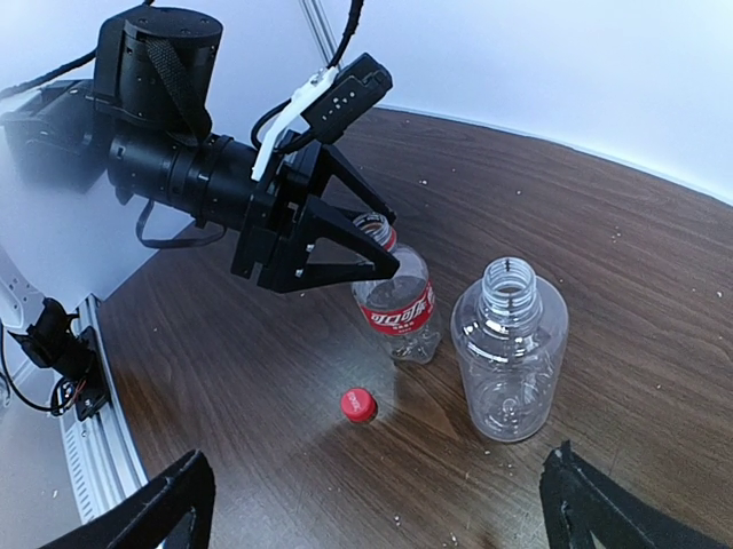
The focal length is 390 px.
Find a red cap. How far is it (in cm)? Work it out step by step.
Location: (357, 403)
Edges: (341, 404), (376, 404)
Size in the image = 376 − 341 = 35 px
True size ≈ 3.1 cm
Distance from the camera = focal length × true size / size in the image = 390 × 3.1 / 35 = 34.5 cm
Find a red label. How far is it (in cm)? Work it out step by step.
Location: (397, 323)
Edges: (371, 325), (433, 302)
Size in the image = √((433 − 371)² + (325 − 302)²) = 66 px
True size ≈ 5.2 cm
Distance from the camera = focal length × true size / size in the image = 390 × 5.2 / 66 = 30.7 cm
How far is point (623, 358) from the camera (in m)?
0.292
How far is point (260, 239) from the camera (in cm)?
21.7
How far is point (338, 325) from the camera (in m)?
0.417
